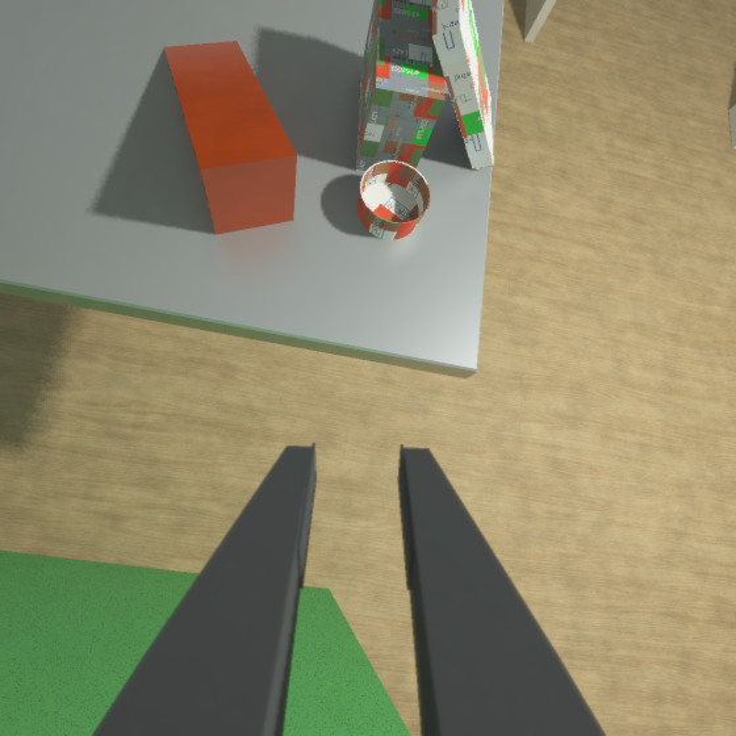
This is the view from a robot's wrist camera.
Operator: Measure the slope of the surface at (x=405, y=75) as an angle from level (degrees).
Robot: 0 degrees
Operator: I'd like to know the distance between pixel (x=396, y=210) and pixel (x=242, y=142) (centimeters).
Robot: 15.1 cm
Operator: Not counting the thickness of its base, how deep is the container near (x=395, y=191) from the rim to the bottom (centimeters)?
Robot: 2.6 cm
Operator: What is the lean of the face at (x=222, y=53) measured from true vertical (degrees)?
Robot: 67 degrees
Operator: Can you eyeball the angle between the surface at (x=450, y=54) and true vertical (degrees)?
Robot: 0 degrees
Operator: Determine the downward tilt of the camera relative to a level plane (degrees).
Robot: 72 degrees
